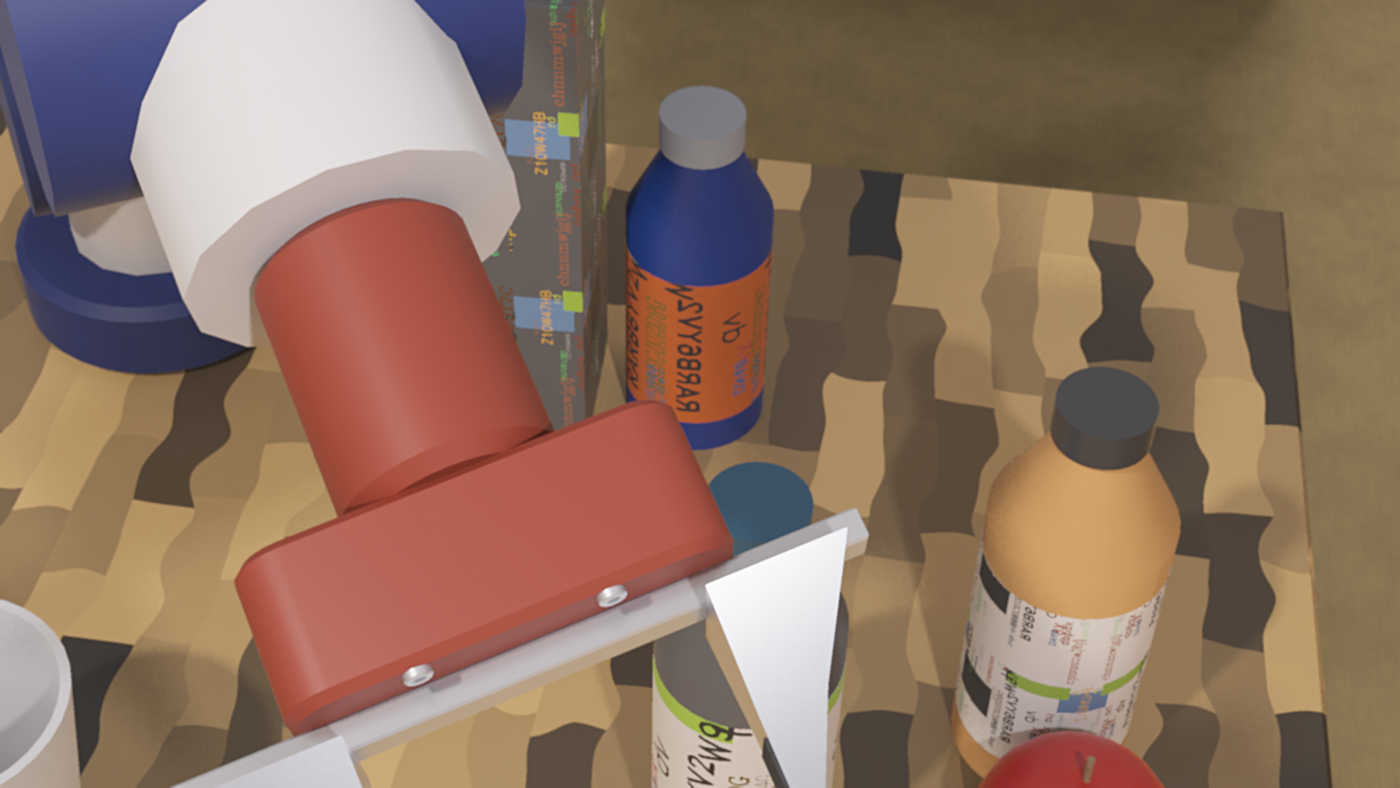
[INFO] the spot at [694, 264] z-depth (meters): 0.775
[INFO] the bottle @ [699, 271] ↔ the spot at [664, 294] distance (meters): 0.019
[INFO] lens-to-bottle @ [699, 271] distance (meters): 0.777
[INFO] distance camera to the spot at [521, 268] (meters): 0.775
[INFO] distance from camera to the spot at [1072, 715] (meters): 0.699
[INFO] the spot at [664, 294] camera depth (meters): 0.789
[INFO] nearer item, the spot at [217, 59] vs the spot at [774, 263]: spot at [217, 59]
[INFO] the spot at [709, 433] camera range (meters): 0.836
